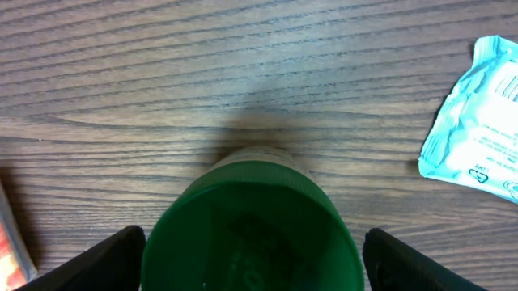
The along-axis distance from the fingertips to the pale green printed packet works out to 47 millimeters.
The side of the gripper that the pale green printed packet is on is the right.
